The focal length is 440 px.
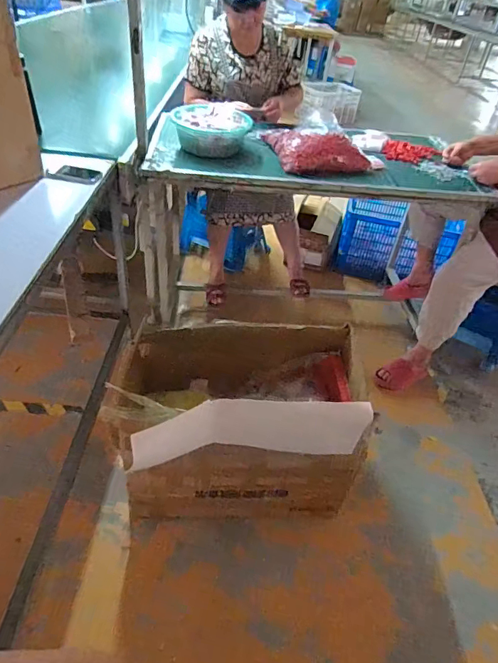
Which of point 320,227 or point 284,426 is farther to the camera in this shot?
point 320,227

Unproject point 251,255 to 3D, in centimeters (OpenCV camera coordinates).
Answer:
(1.3, -44.2, 253.0)

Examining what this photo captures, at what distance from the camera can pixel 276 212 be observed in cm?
202.9

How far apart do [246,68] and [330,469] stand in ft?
5.476

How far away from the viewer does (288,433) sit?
101.5 cm

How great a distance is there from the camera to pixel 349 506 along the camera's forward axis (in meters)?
1.285

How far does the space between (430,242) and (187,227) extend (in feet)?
4.130

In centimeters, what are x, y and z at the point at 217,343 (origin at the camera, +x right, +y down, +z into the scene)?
(-9.9, 3.7, 139.6)

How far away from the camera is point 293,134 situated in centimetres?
158.8

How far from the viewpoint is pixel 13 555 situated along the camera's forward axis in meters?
1.200

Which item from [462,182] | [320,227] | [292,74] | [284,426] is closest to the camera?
[284,426]

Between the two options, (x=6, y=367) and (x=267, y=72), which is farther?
(x=267, y=72)

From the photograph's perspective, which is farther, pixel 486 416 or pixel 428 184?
pixel 486 416

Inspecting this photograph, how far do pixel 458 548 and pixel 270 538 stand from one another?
60.5cm

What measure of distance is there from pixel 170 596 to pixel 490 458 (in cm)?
115.7

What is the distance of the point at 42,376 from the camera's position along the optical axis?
5.393 ft

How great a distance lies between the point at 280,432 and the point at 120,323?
0.987 metres

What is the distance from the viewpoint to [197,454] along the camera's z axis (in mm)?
1102

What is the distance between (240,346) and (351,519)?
613mm

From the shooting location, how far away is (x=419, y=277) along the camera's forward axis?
205.4 cm

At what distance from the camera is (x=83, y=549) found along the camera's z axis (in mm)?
1230

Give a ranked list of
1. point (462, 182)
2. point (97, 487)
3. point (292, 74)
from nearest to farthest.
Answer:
point (97, 487) < point (462, 182) < point (292, 74)

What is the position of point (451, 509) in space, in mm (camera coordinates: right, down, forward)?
(675, 594, 1451)
